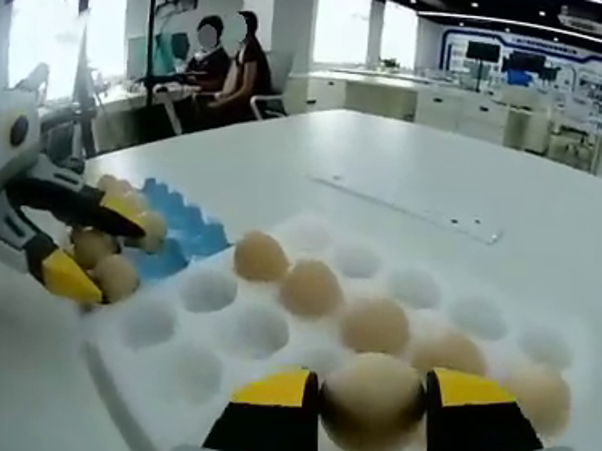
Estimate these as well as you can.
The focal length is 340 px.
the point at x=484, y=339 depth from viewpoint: 181 mm
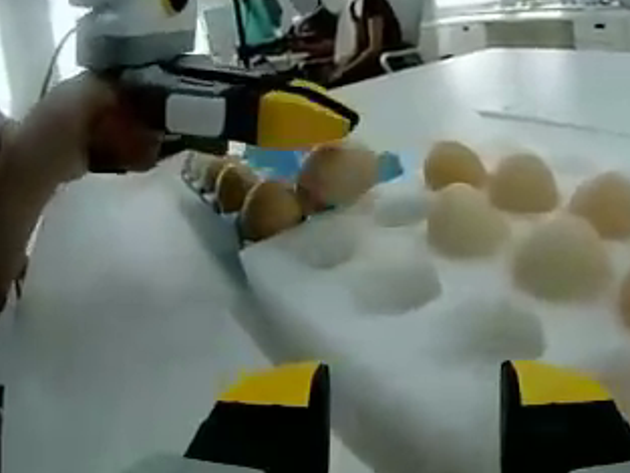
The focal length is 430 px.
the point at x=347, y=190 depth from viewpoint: 267 mm
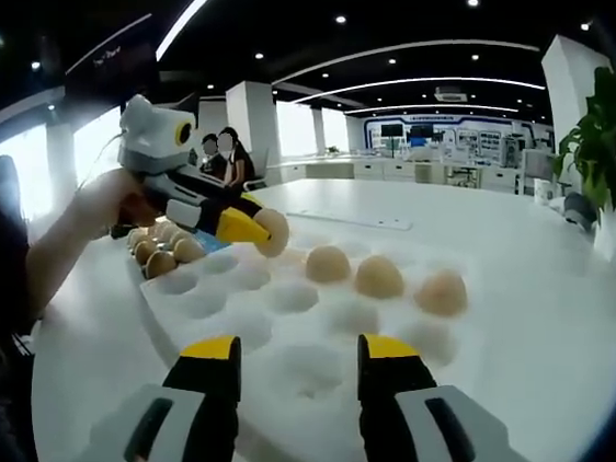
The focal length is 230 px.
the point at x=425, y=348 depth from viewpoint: 112 mm
